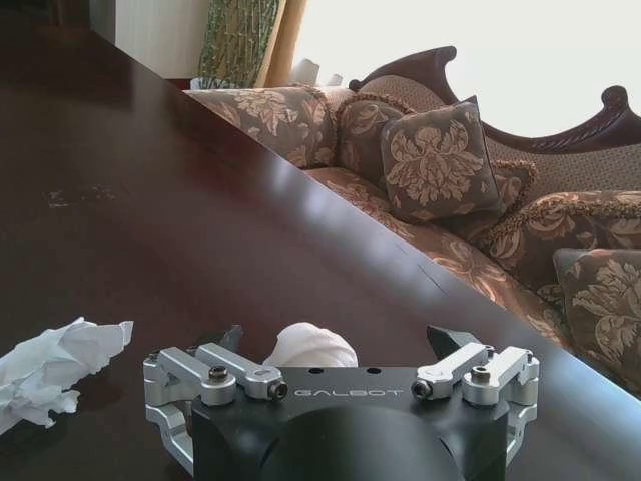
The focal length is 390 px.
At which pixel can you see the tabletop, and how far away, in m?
(151, 229), 0.295 m

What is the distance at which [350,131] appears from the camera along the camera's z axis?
55.69 inches

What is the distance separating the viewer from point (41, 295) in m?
0.223

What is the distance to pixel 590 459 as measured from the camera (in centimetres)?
25.1

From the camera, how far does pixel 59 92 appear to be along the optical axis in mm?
421

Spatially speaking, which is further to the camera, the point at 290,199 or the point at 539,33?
the point at 539,33

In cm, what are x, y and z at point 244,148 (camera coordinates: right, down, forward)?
(-8.2, -11.0, 45.1)

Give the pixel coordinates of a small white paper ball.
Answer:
[307,347]

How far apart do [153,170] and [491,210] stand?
1101 mm

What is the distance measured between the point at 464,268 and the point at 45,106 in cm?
104.3

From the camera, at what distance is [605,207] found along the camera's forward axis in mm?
1096

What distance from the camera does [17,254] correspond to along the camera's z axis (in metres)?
0.241

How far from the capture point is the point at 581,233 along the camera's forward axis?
1.101 metres

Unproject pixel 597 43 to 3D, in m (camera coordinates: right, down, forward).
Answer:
(0.919, -0.655, 1.268)

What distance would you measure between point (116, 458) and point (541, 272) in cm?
122.6

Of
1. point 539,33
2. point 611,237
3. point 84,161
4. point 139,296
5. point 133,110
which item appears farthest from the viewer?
point 539,33

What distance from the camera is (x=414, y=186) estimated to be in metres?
1.214

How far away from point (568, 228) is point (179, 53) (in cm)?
248.3
